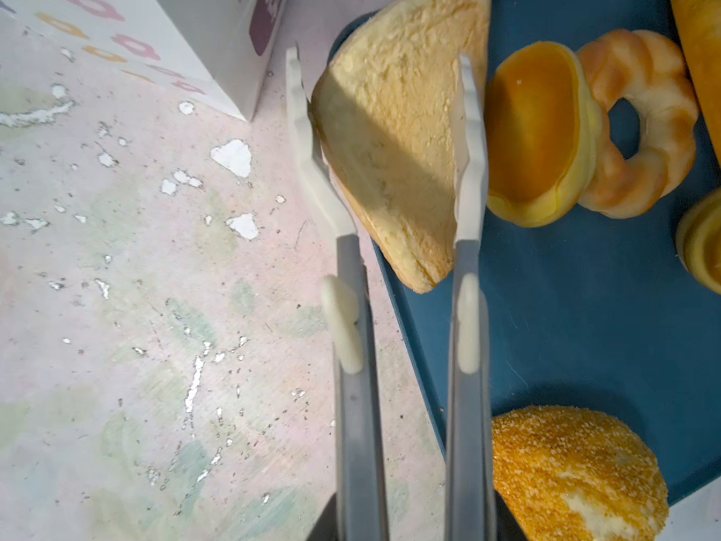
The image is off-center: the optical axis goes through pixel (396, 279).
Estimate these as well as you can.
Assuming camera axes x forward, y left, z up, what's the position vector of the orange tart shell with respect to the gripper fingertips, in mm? (83, -64, 128)
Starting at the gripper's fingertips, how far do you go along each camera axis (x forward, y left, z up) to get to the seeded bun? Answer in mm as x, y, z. (127, -103, -53)
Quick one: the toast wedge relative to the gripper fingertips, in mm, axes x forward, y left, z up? (41, 3, 110)
